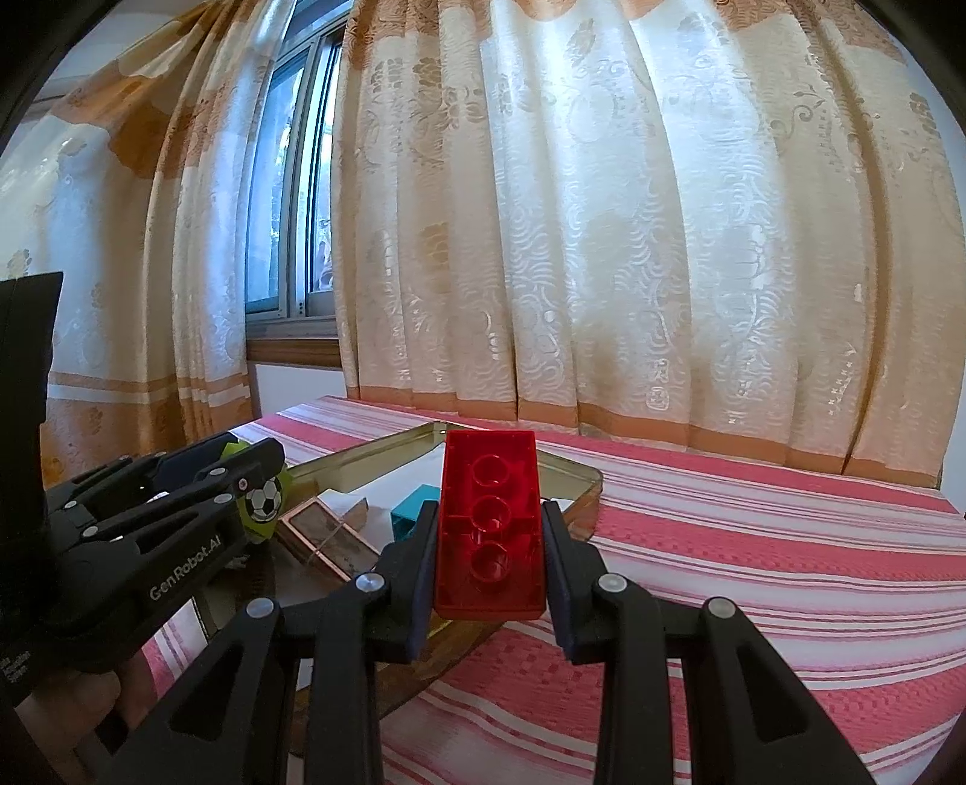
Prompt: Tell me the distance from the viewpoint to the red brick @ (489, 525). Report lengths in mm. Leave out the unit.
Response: 108

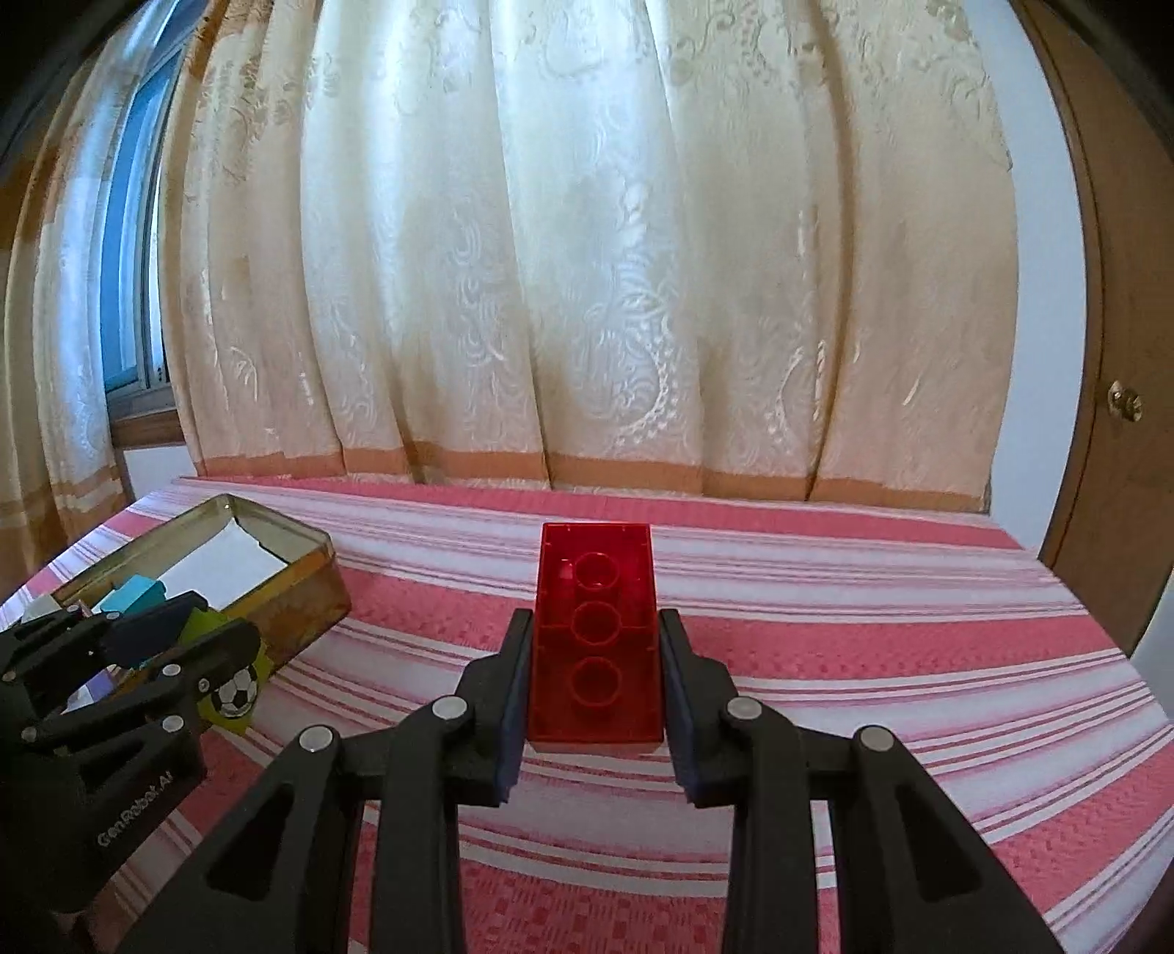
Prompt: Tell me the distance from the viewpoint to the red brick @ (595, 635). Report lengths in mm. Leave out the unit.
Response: 109

